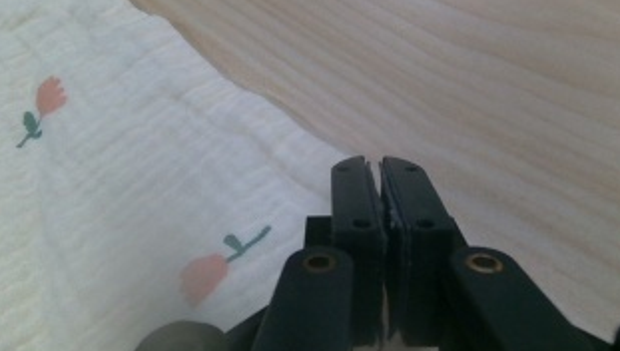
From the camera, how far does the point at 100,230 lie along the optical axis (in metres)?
0.137

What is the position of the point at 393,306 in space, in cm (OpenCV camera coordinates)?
(1.6, 2.5, 8.2)

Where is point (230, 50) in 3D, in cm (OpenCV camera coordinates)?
(-2.9, -4.6, 16.2)

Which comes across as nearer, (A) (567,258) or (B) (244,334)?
(B) (244,334)

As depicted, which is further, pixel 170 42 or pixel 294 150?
pixel 170 42

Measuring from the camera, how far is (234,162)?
13.9 centimetres

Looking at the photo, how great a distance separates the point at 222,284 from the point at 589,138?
0.369 ft

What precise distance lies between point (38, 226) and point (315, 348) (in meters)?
0.124

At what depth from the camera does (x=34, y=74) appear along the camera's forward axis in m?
0.176

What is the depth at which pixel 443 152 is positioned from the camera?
5.00 inches

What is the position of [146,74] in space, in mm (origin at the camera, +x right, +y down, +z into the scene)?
(-61, -38, 164)

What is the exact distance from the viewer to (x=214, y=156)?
142 millimetres

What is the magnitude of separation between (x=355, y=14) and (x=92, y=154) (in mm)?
105

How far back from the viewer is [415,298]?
76 mm

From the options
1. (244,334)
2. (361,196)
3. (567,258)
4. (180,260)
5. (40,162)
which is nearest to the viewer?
(244,334)

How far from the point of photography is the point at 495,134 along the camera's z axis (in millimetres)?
126

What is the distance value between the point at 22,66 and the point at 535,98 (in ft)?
0.631

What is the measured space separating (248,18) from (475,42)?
8.5 centimetres

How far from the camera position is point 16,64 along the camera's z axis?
0.591ft

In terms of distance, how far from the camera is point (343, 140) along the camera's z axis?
0.444ft

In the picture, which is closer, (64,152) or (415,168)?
(415,168)

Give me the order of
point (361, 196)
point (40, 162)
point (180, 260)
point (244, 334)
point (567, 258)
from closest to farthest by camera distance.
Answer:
point (244, 334)
point (361, 196)
point (567, 258)
point (180, 260)
point (40, 162)
